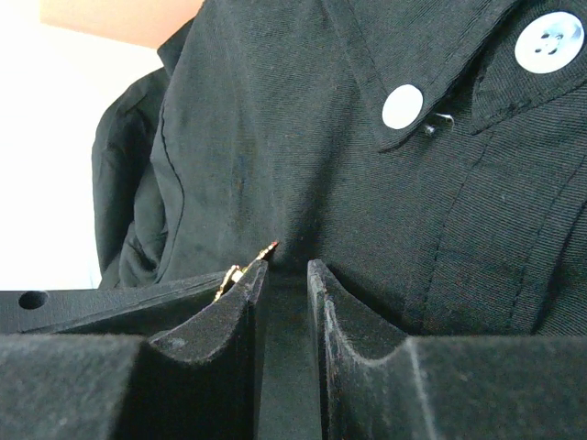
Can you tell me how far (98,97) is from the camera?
0.564 metres

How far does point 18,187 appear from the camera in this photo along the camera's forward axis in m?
0.602

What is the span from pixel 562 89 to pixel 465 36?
0.025 m

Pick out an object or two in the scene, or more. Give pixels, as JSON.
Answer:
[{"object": "brooch", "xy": [238, 274]}]

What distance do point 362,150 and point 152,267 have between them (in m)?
0.209

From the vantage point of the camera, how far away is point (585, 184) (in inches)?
2.91

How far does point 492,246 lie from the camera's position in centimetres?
8.8

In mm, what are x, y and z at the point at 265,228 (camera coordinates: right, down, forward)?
(-12, 4, 173)

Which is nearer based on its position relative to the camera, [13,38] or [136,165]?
[136,165]

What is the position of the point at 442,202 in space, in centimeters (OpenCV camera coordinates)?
(3.7, -0.4, 10.0)

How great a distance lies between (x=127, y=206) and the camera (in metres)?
0.304

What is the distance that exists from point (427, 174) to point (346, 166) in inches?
1.25

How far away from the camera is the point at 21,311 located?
0.146 meters

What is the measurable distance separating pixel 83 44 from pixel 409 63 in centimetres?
55.6

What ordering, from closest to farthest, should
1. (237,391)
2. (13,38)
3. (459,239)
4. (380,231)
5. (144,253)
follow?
(237,391) < (459,239) < (380,231) < (144,253) < (13,38)

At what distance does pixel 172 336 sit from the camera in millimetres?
78

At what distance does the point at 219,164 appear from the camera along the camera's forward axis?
0.200 m

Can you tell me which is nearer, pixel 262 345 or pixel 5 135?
pixel 262 345
